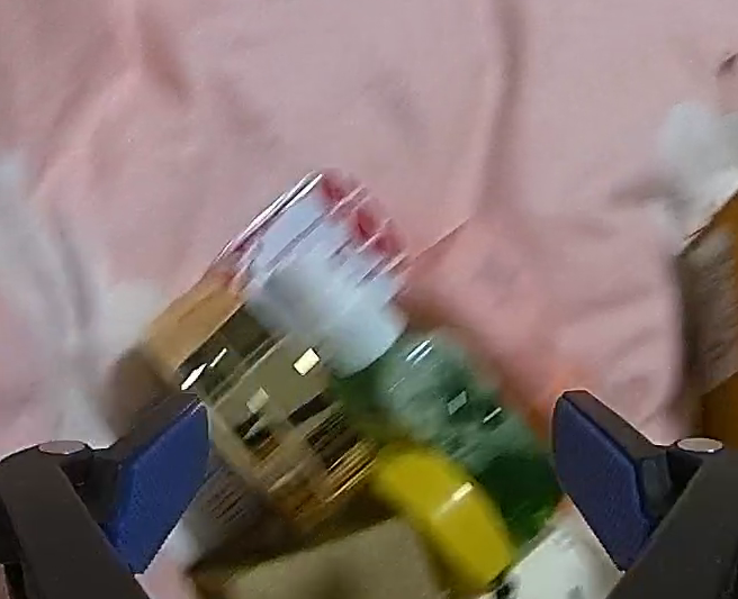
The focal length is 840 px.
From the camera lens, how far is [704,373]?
33.8 centimetres

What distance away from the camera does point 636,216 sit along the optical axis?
0.334 metres

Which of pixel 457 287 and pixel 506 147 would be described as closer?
pixel 457 287

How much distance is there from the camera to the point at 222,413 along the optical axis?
0.196 metres

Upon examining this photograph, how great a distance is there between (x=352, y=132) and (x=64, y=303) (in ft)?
0.383

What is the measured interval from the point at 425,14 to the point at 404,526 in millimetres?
202

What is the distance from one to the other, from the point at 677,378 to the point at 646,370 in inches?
0.77

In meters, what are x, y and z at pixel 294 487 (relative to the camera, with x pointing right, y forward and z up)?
(-0.018, 0.200, -0.046)

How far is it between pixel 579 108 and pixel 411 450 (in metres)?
0.170

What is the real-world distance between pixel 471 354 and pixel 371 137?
0.084 meters

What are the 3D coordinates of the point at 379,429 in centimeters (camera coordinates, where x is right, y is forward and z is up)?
(0.3, 24.3, -3.8)

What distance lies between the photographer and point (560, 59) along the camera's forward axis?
0.338m

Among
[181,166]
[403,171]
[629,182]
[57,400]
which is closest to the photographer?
[57,400]

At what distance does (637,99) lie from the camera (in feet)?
1.133

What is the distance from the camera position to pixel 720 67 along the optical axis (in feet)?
1.224

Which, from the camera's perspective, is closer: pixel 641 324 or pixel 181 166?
pixel 181 166

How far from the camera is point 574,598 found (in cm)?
25.4

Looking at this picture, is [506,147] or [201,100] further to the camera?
[506,147]

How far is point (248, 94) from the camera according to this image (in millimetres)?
267

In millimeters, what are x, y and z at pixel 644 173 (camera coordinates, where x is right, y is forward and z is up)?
(116, 337, 51)

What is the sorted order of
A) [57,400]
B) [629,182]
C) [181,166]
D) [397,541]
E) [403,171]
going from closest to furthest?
[57,400] < [397,541] < [181,166] < [403,171] < [629,182]

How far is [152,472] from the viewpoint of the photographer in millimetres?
118

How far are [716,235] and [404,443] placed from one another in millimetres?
187
